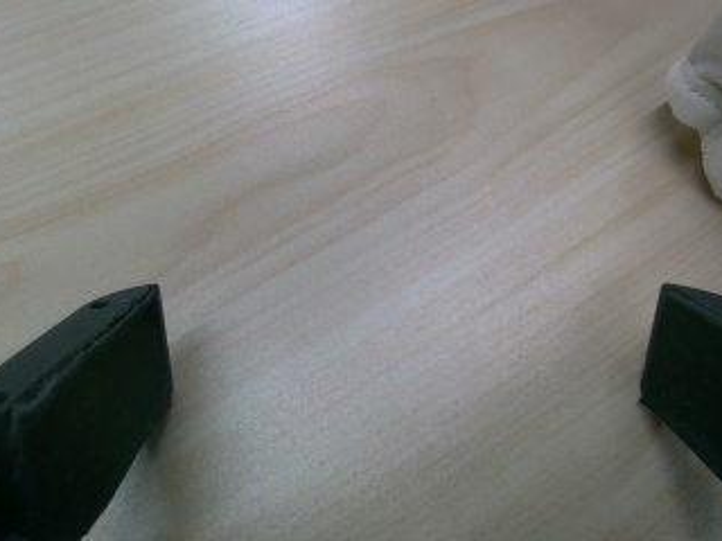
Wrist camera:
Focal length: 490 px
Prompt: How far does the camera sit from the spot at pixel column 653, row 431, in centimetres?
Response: About 9.7 centimetres.

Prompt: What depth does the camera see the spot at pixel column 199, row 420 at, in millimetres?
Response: 98 millimetres.

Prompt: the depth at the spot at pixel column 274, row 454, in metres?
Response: The spot at pixel column 274, row 454 sits about 0.095 metres away.

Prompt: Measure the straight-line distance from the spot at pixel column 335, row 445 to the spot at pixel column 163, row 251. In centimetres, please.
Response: About 6.0 centimetres, straight-line.

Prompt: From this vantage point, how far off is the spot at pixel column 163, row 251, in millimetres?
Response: Looks like 115 millimetres.

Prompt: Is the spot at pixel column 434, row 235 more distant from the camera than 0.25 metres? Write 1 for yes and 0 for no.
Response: 0

